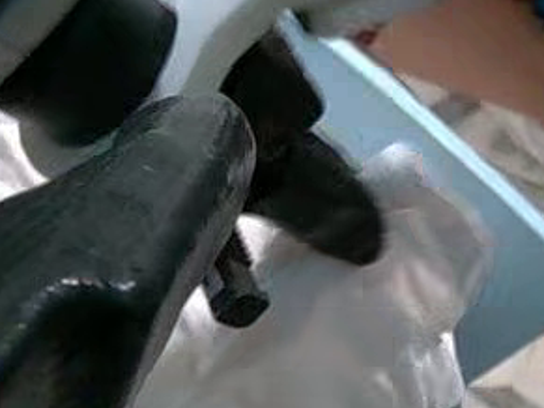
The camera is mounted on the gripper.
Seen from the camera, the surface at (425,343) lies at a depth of 0.276 m.
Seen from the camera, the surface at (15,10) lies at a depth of 0.140 m.
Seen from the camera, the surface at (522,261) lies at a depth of 0.484 m.
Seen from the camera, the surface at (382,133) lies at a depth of 0.501 m.
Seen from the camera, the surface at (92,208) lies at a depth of 0.066 m.
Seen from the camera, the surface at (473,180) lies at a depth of 0.491 m.
